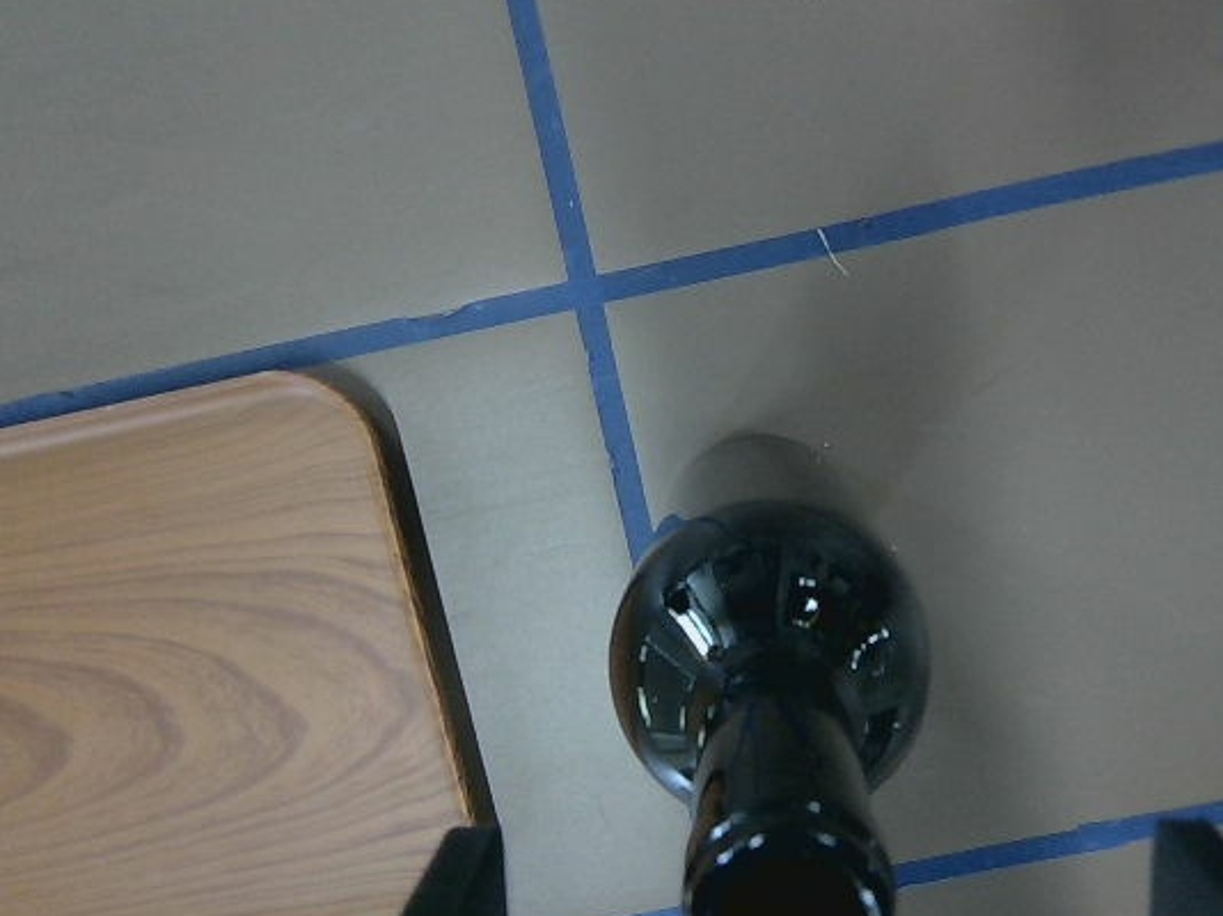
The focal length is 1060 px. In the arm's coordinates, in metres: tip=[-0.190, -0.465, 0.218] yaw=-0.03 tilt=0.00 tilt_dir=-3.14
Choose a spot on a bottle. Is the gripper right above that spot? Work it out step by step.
Bottle: at (766, 637)
Going straight down, the gripper lands at: (821, 849)
Gap right in the image ~ -0.008 m
Gap up in the image ~ 0.018 m
Image right, in the arm's axes = (cos(yaw), sin(yaw)) = (cos(-0.03), sin(-0.03)) = (1.000, -0.030)
Image up, in the arm's axes = (-sin(yaw), cos(yaw)) = (0.030, 1.000)
Move = gap right * image right + gap up * image up = -0.008 * (1.000, -0.030) + 0.018 * (0.030, 1.000) = (-0.007, 0.018) m
New position = tip + move = (-0.190, -0.465) + (-0.007, 0.018) = (-0.197, -0.447) m
Length of the move = sqrt((-0.007)**2 + 0.018**2) = 0.019 m
Lined up (within 0.02 m)? 0.019 < 0.02, so yes
